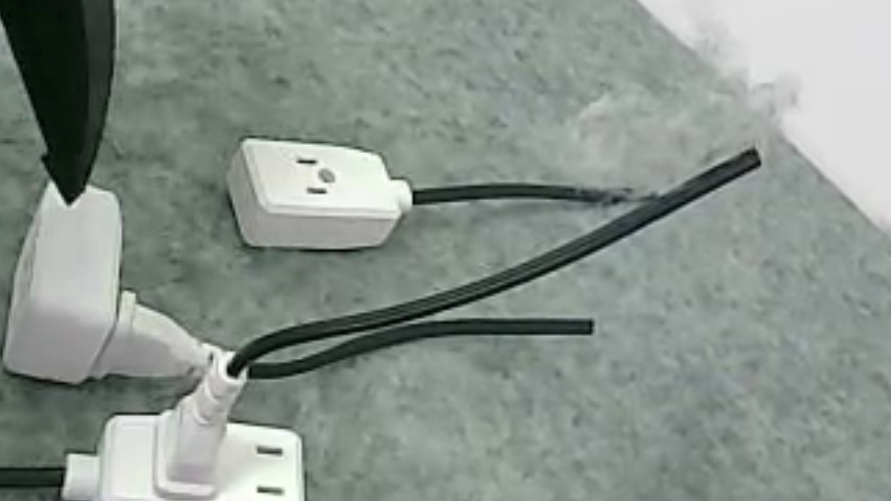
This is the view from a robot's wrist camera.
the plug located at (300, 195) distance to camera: 381 mm
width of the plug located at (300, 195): 33 mm
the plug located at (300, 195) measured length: 56 mm
